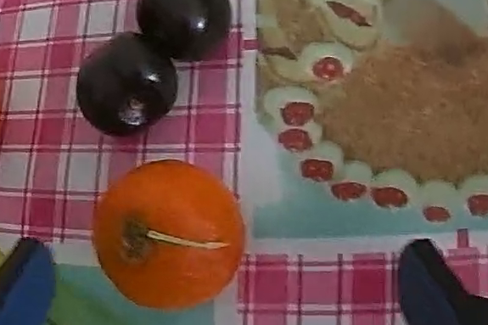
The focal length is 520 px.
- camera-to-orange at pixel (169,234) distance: 110 mm
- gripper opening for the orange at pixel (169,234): 36 mm
